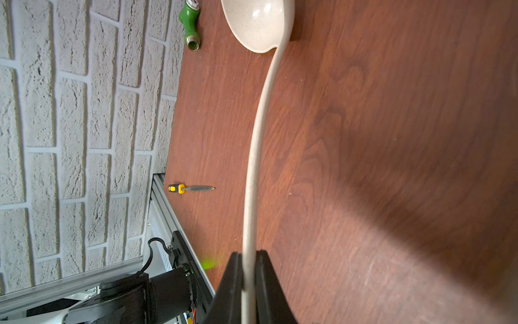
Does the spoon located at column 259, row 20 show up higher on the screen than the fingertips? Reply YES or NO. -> YES
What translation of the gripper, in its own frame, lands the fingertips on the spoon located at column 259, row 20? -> 0.2 in to the right, 4.9 in up, 6.8 in forward
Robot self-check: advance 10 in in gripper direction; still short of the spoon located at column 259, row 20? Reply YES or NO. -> NO
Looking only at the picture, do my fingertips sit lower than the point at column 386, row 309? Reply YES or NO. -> NO
